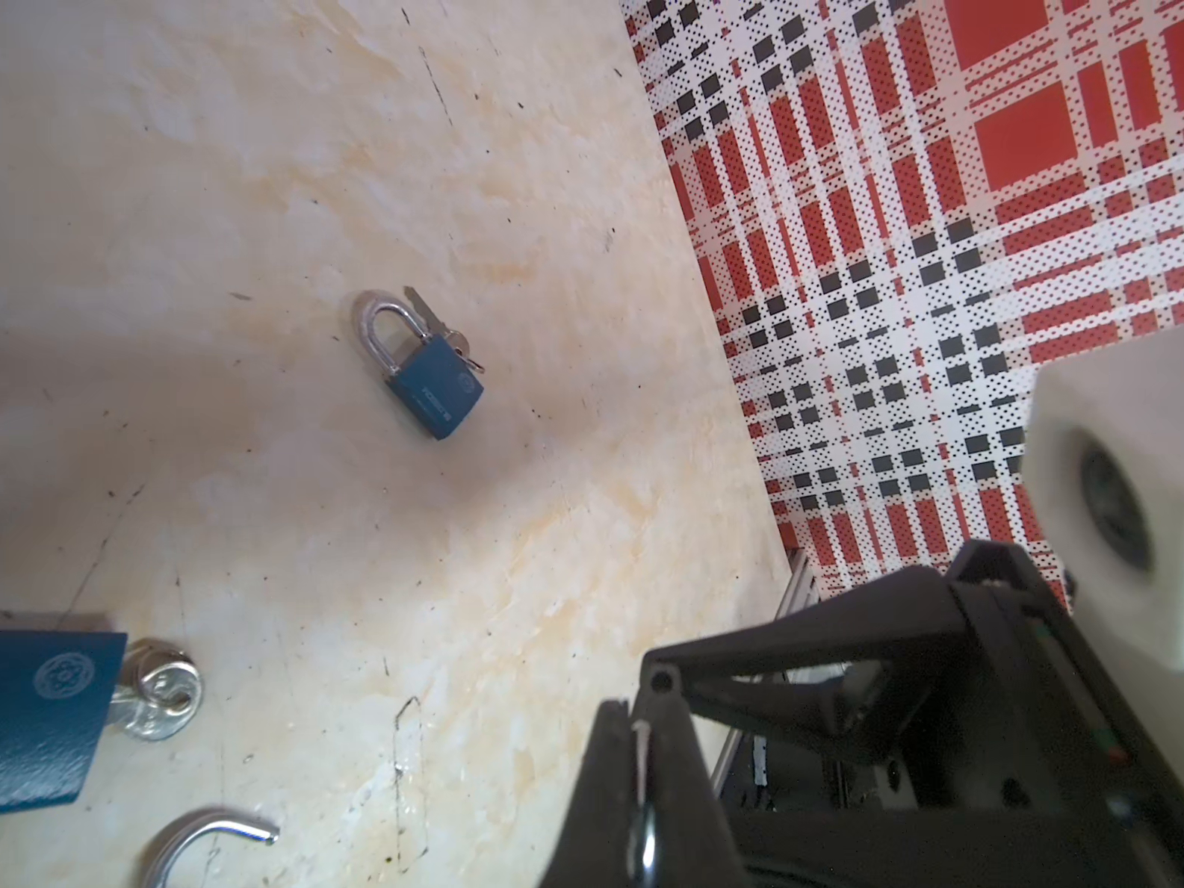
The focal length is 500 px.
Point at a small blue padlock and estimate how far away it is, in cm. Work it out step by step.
Position in the image: (433, 384)
Edge pixels: (387, 381), (439, 333)
Size in pixels = √((439 − 387)² + (381 − 333)²) = 71 px
Real size ≈ 3.4 cm
Distance = focal length × real size / size in pixels = 500 × 3.4 / 71 = 23.9 cm
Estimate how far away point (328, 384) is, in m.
0.209
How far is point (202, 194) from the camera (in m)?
0.185
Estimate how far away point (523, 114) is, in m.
0.367
